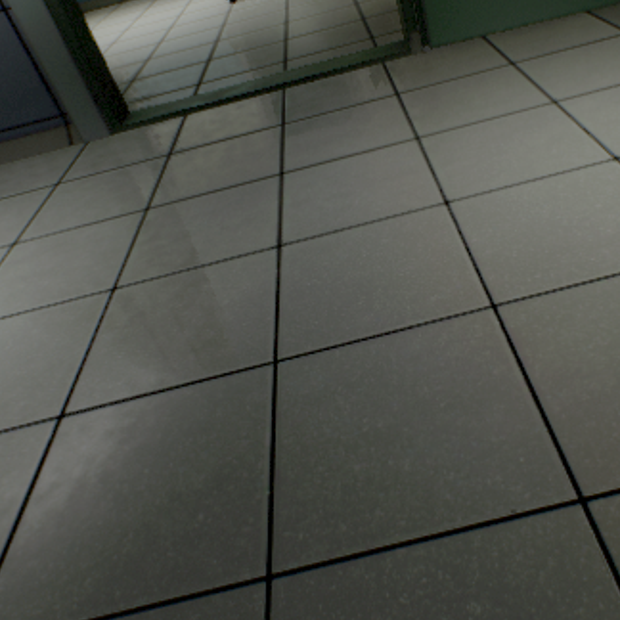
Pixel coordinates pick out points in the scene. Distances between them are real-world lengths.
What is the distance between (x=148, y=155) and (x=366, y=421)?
6.43 feet

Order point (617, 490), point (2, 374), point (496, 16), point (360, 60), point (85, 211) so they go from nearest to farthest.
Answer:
1. point (617, 490)
2. point (2, 374)
3. point (85, 211)
4. point (496, 16)
5. point (360, 60)

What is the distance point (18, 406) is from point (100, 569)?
0.59 metres

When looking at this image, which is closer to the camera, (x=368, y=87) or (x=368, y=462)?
(x=368, y=462)

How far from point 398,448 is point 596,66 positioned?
1855 millimetres

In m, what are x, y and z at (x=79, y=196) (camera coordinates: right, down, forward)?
(-0.91, -0.47, 2.56)

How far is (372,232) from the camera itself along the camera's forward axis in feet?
5.60

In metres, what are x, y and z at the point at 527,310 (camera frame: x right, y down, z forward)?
(0.47, 0.00, 1.27)

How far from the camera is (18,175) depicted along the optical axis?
3003 millimetres

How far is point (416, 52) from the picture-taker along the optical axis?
9.40ft

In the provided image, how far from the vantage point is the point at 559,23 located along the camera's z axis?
105 inches

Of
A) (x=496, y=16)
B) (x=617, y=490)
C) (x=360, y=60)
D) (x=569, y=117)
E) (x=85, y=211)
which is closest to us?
(x=617, y=490)

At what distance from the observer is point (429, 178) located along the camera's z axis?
1856mm

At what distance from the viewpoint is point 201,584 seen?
1.03 m

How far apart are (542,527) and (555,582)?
85mm

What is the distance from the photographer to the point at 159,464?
126 centimetres

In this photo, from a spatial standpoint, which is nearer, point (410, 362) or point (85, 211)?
point (410, 362)

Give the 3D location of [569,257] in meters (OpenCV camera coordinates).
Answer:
(0.61, -0.12, 1.37)

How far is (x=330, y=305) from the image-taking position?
1500 mm

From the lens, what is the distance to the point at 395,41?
3.15m

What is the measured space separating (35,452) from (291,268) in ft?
2.39

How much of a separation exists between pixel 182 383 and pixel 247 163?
1.17 m

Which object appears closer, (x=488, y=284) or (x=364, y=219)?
(x=488, y=284)
